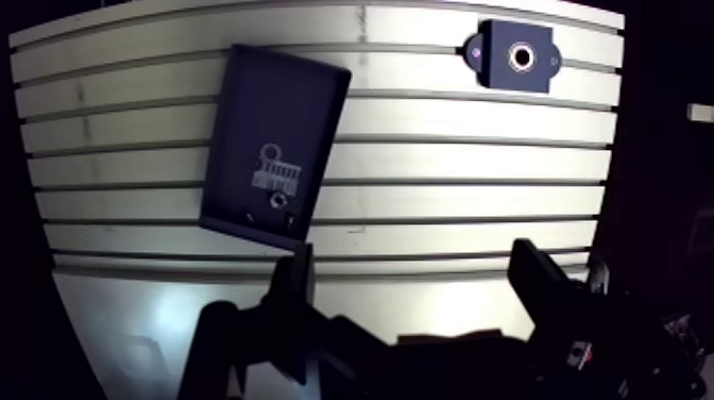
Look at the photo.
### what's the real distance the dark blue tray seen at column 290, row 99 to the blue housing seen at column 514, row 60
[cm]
It comes to 24.3 centimetres.

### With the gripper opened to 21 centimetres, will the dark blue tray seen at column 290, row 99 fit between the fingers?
yes

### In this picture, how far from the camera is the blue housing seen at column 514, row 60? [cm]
Maybe 38.4 centimetres.

